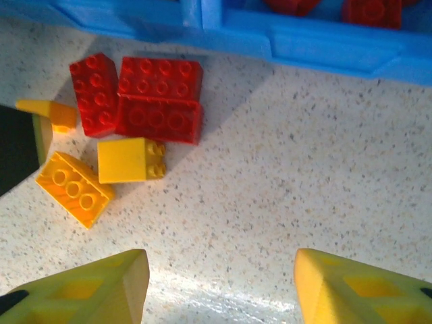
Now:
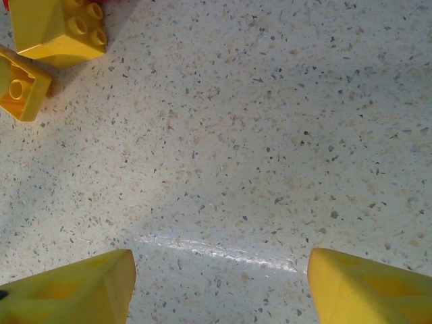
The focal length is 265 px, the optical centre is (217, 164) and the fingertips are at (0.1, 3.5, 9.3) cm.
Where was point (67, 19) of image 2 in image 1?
[147, 167]
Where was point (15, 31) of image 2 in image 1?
[101, 166]
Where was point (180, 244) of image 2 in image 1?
out of view
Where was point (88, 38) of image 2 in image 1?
[156, 175]
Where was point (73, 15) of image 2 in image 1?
[152, 164]
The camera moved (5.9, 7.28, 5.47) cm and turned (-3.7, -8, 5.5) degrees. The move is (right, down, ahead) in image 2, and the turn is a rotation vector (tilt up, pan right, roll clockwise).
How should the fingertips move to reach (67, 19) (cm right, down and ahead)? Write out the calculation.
In image 1: (147, 167)
Lens distortion: small
Corrected for the turn = (147, 167) rotated by (3.7, 8, -5.5) degrees = (185, 155)
Parallax in y = 155 − 19 = 136 px
Pixels from centre = 155 − 164 = -9 px
Depth = (focal length × move down − pixels from centre × move ahead) / parallax = (265 × 7.28 − (-9) × 5.47) / 136 = (1929.2 − (-49.23)) / 136 = 1978.43 / 136 = 14.5 cm
Right of the camera = (x − centre x) × depth / focal length = (67 − 217) × 14.5 / 265 = -8.2 cm
Down from the camera = (y − centre y) × depth / focal length = (19 − 164) × 14.5 / 265 = -7.9 cm
From the fingertips = (right, down, depth) − fingertips = (-8.2, -7.9, 14.5) − (0.1, 3.5, 9.3) = (-8.3, -11.4, 5.2) cm
Between the fingers? no
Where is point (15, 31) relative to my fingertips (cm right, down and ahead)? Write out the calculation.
In image 1: (101, 166)
Lens distortion: small
Corrected for the turn = (101, 166) rotated by (3.7, 8, -5.5) degrees = (143, 158)
Parallax in x = 143 − 15 = 128 px
Pixels from centre = 143 − 217 = -74 px
Depth = (focal length × move right − pixels from centre × move ahead) / parallax = (265 × 5.9 − (-74) × 5.47) / 128 = (1563.5 − (-404.78)) / 128 = 1968.28 / 128 = 15.4 cm
Right of the camera ≈ -11.9 cm
Down from the camera ≈ -7.9 cm
From the fingertips = (right, down, depth) − fingertips = (-11.9, -7.9, 15.4) − (0.1, 3.5, 9.3) = (-12.0, -11.4, 6.1) cm
Between the fingers? no
